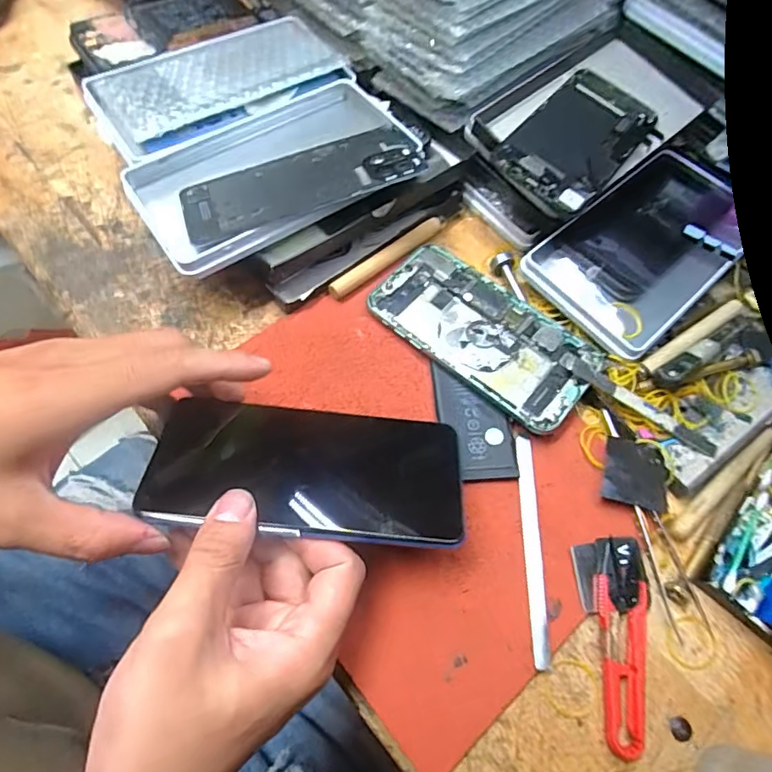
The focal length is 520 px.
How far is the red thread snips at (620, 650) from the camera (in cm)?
27.2
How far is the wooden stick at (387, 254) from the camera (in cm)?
36.3
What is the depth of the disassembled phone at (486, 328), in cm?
34.1
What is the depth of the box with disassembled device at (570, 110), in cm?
38.2
